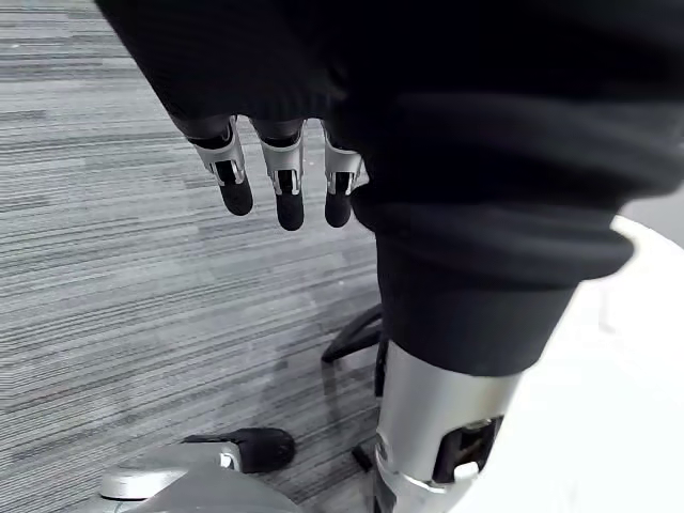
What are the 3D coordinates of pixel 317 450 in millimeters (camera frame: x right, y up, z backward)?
(-61, -346, -614)

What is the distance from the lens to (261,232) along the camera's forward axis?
2.403 feet

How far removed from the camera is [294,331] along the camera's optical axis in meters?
0.68

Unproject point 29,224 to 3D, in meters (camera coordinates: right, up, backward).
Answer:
(-0.593, 0.078, -0.597)

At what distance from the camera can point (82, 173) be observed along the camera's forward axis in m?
0.66

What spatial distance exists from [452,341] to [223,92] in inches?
3.32

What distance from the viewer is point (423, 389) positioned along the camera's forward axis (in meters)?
0.07

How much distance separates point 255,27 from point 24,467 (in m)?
0.72

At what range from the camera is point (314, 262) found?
2.454 ft

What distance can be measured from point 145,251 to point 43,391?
277mm

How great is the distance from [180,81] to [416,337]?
0.09 metres

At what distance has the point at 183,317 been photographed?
2.038 feet

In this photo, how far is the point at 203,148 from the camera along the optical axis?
13.5 cm

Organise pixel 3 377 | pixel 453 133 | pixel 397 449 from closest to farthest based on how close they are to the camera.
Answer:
pixel 453 133 → pixel 397 449 → pixel 3 377

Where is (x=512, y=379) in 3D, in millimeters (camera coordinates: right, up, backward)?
(33, -23, -67)

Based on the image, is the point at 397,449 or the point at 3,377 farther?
the point at 3,377

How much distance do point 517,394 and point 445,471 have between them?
306mm

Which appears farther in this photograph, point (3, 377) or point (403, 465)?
point (3, 377)

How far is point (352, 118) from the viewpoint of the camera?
62 millimetres

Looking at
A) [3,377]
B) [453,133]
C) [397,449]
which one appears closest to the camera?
[453,133]

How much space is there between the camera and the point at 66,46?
0.74 m

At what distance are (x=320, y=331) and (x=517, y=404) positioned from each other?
0.43m
